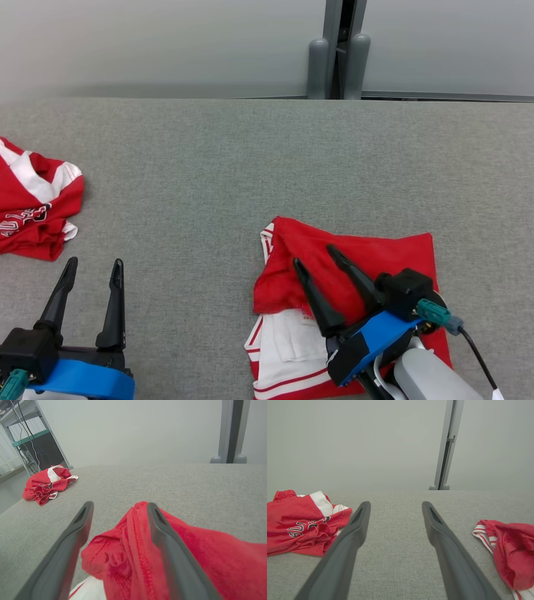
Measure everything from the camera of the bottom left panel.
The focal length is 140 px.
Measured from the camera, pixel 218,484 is 0.241 m away.
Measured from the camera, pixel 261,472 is 0.246 m away.
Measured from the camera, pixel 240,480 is 0.238 m away.
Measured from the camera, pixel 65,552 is 0.062 m away.
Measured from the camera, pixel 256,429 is 0.498 m away.
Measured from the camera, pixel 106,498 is 0.282 m away.
